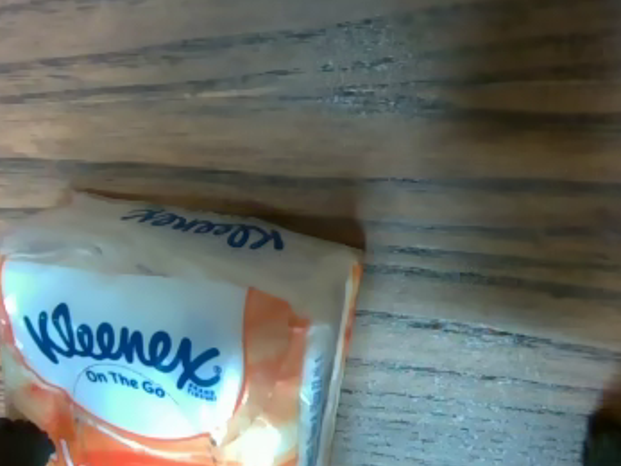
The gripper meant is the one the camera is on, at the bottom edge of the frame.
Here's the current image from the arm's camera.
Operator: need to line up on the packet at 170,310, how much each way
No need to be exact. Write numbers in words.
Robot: Left: eighteen millimetres, up: thirty millimetres.
